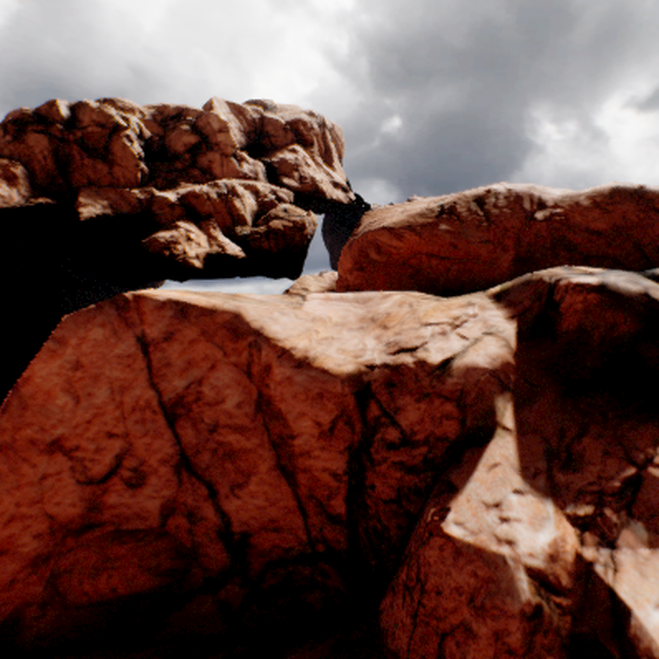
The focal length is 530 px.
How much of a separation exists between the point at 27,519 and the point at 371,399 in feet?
39.6

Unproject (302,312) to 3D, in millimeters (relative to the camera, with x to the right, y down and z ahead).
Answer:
(-963, -761, 21124)

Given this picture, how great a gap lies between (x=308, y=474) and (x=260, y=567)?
144 inches

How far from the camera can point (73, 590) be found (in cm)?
1950

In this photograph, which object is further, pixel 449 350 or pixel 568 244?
pixel 568 244

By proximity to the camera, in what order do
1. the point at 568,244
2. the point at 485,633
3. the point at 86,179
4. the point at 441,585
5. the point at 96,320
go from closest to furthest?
the point at 485,633
the point at 441,585
the point at 96,320
the point at 568,244
the point at 86,179

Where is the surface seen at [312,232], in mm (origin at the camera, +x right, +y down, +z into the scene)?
(-1951, -12451, 67031)

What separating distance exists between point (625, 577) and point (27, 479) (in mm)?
18559

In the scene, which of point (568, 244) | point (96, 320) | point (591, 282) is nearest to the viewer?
point (591, 282)

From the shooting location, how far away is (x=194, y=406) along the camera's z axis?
20.0 meters

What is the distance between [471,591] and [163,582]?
11029mm

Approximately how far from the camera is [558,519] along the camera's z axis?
1356cm

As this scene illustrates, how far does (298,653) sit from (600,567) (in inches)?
337

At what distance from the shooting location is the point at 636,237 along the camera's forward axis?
841 inches

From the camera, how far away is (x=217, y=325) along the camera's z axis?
2037 centimetres

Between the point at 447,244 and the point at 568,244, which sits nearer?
the point at 568,244

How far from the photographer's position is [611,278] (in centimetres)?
1762

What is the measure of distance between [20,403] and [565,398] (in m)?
18.5

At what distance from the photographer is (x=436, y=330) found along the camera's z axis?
19160 mm

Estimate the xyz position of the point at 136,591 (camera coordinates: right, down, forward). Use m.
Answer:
(-5.96, 8.22, 19.03)

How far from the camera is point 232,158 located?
2968 inches

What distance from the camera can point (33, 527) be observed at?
19860 millimetres

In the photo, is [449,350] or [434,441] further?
[449,350]
